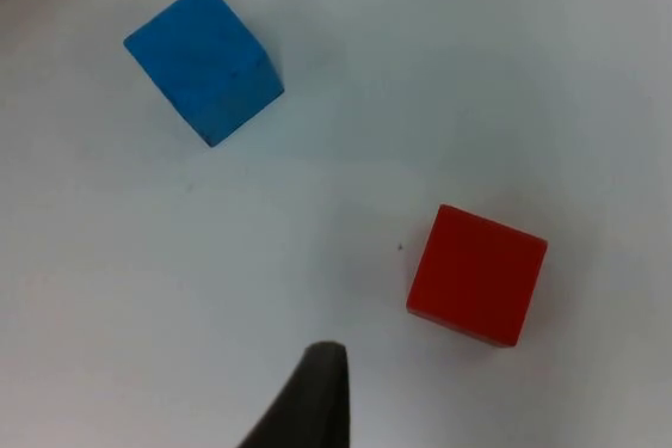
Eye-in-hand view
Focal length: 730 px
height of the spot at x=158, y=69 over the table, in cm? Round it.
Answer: 5
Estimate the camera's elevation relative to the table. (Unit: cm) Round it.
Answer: 36
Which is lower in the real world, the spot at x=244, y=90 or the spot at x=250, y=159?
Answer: spot at x=250, y=159
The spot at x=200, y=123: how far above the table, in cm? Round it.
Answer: 3
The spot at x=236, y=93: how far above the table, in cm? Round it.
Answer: 4
